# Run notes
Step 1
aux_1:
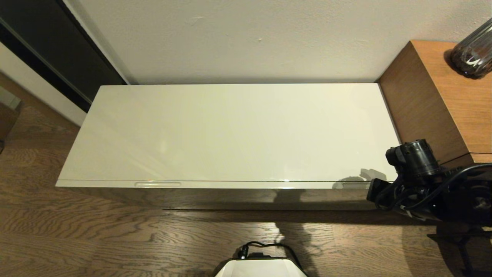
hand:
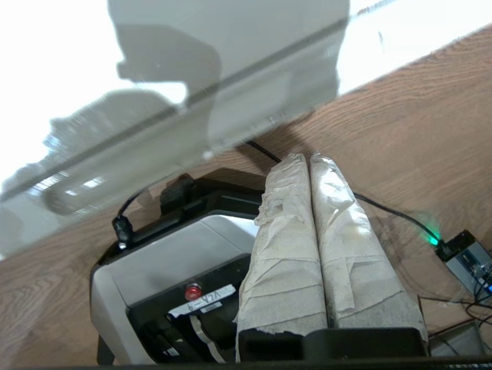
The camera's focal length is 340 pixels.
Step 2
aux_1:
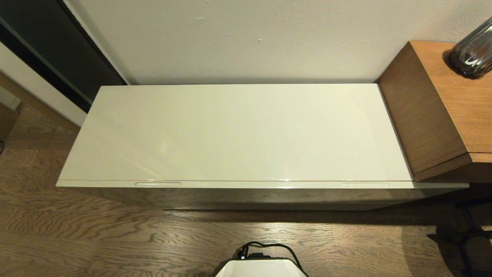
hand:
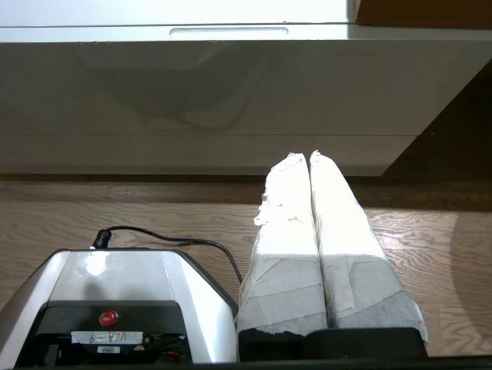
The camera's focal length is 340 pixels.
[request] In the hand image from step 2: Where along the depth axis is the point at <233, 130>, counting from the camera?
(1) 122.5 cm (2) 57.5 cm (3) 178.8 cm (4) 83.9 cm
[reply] 2
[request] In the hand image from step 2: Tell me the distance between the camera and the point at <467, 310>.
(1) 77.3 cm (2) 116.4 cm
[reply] 1
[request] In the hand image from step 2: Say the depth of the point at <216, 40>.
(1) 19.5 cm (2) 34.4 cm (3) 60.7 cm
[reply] 2
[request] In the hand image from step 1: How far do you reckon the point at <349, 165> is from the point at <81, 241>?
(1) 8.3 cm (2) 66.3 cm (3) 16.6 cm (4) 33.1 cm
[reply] 2
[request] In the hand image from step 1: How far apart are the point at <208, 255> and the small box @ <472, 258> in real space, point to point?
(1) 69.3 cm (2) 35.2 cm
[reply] 1
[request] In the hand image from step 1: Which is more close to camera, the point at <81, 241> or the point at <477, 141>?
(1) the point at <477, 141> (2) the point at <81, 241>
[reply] 1
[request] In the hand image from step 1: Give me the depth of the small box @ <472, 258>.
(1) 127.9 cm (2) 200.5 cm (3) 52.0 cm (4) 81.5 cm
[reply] 4
